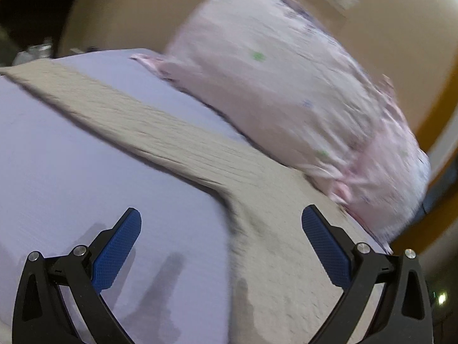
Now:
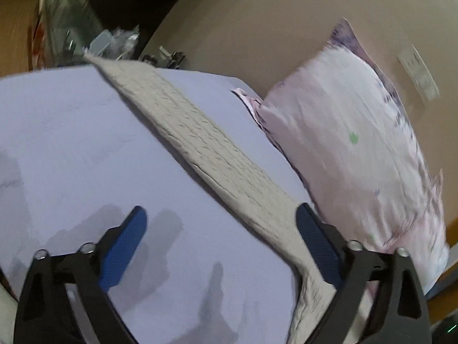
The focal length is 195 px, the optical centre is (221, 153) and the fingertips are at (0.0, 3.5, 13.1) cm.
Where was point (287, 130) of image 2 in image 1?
[188, 72]
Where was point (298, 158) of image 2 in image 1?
[207, 94]
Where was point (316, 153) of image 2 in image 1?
[222, 82]
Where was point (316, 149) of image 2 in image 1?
[221, 79]
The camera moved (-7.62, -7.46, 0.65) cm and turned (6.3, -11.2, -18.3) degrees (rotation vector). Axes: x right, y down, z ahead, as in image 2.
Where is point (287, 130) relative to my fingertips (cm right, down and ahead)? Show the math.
Match in image 1: (188, 72)
Lens distortion: too large to triangulate
Depth ≈ 35.3 cm
Right of the camera ≈ 12.4 cm
Down from the camera ≈ -4.3 cm
From the fingertips = (right, down, depth) - fingertips = (12.4, -4.3, 35.3) - (0.0, 3.5, 13.1) = (12.4, -7.8, 22.2) cm
Would the fingertips close on that exact spot? no
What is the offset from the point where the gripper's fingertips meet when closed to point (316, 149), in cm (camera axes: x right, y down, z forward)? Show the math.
Match in image 1: (221, 79)
Lens distortion: too large to triangulate
Depth ≈ 32.8 cm
Right of the camera ≈ 17.4 cm
Down from the camera ≈ -0.6 cm
From the fingertips = (right, down, depth) - fingertips = (17.4, -0.6, 32.8) - (0.0, 3.5, 13.1) = (17.4, -4.1, 19.7) cm
Would the fingertips close on that exact spot? no
